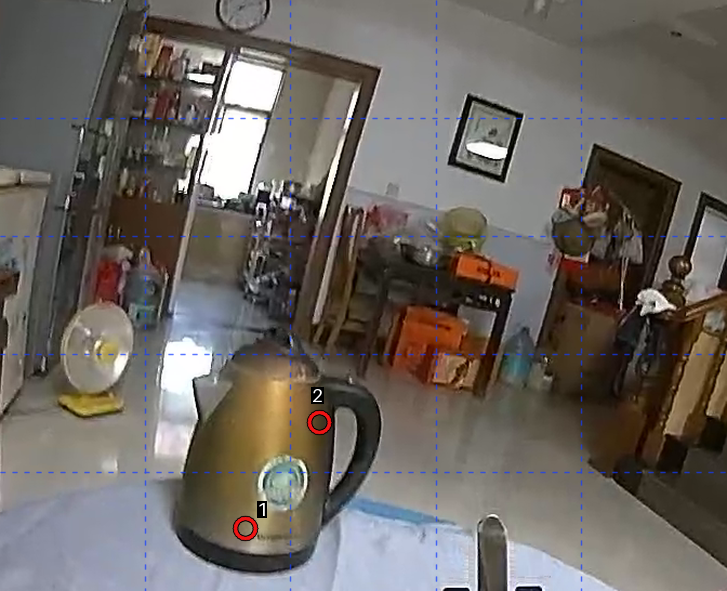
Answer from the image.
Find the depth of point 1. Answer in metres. about 0.60 m
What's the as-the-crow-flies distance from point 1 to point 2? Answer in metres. about 0.13 m
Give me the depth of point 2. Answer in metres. about 0.65 m
